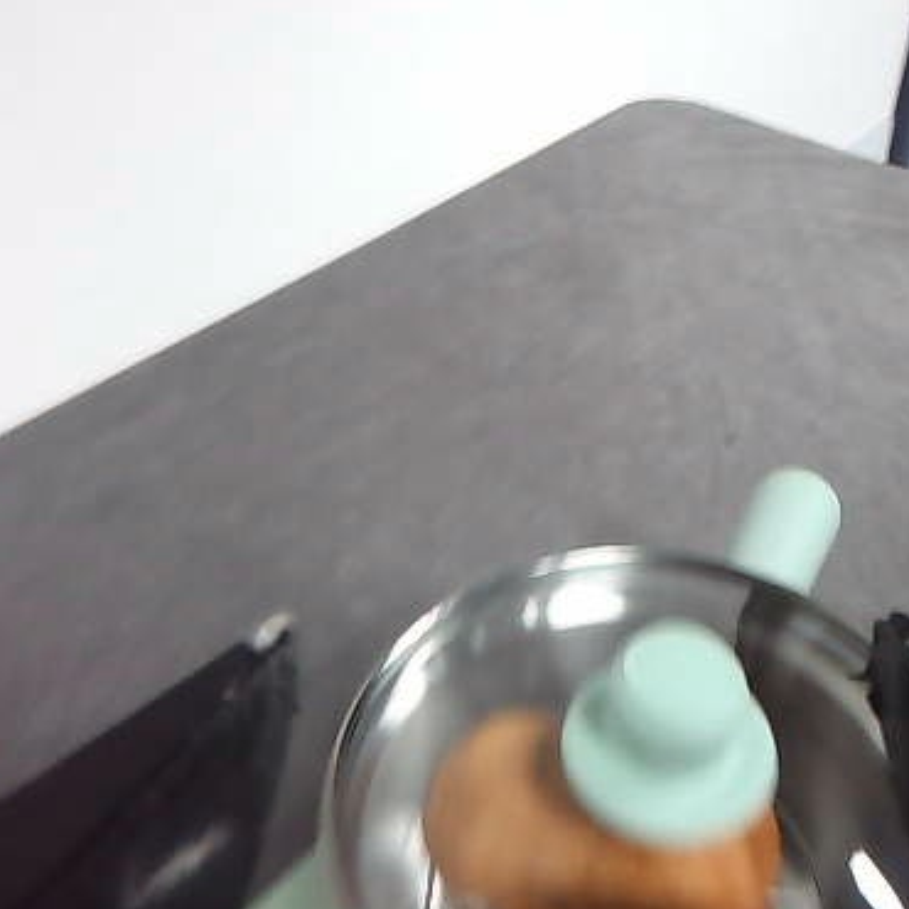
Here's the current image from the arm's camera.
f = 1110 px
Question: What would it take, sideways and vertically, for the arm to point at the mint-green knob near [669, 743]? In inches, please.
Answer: Right by 0.7 inches, then down by 3.3 inches.

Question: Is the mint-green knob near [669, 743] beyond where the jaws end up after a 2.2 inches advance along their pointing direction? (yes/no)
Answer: Yes.

